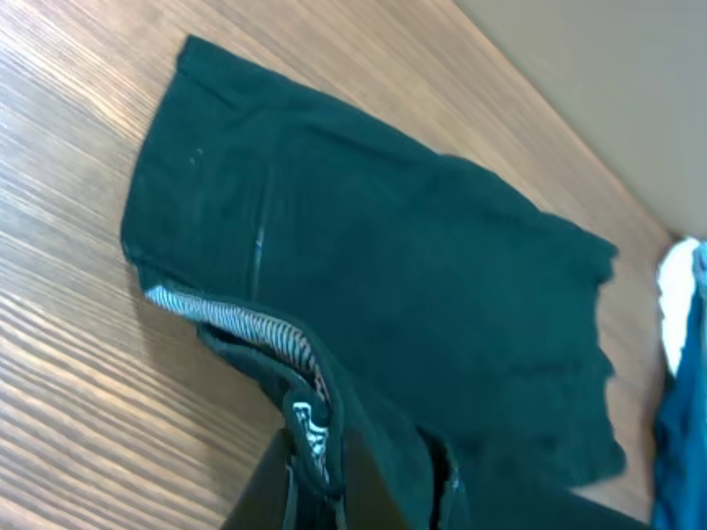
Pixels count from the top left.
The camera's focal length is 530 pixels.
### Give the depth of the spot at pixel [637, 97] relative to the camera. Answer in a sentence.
The spot at pixel [637, 97] lies at roughly 625 mm from the camera.

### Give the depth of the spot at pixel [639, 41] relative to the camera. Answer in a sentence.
The spot at pixel [639, 41] lies at roughly 569 mm from the camera.

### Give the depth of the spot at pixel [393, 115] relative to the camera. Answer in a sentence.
The spot at pixel [393, 115] lies at roughly 488 mm from the camera.

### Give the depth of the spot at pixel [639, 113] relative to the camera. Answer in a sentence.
The spot at pixel [639, 113] lies at roughly 644 mm from the camera.

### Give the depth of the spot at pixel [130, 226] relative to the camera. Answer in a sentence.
The spot at pixel [130, 226] lies at roughly 316 mm from the camera.

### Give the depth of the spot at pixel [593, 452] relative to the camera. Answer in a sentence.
The spot at pixel [593, 452] lies at roughly 545 mm from the camera.

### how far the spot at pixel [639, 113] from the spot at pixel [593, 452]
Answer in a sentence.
The straight-line distance between the spot at pixel [639, 113] and the spot at pixel [593, 452] is 392 mm.

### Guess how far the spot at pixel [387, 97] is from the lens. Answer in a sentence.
The camera sees the spot at pixel [387, 97] at a depth of 490 mm.

